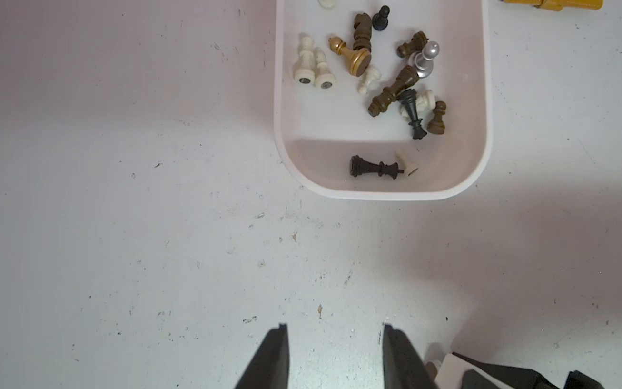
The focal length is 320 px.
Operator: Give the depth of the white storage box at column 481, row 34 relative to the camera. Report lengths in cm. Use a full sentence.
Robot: In this image, the depth of the white storage box at column 481, row 34 is roughly 23.9 cm.
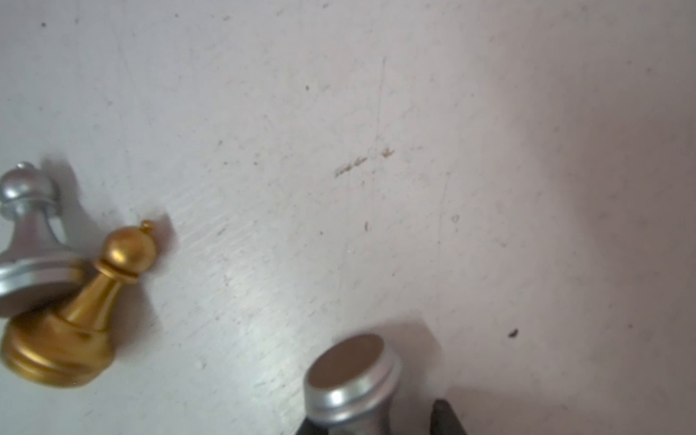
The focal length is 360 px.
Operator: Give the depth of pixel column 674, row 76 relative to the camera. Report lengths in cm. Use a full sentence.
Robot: In this image, the depth of pixel column 674, row 76 is roughly 8.9 cm.
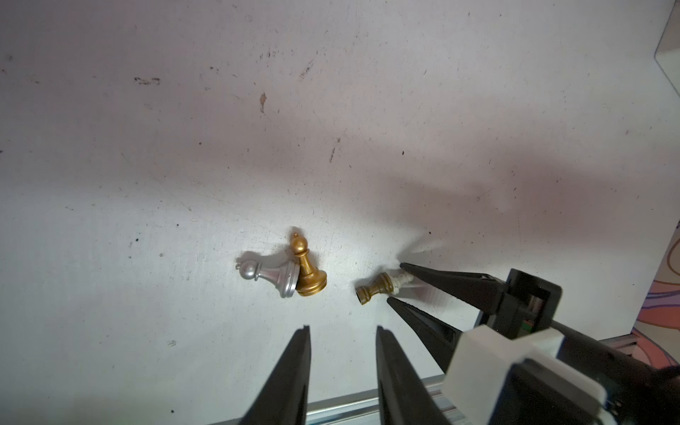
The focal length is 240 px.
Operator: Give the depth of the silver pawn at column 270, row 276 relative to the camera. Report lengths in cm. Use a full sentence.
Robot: In this image, the depth of the silver pawn at column 270, row 276 is roughly 17.0 cm.
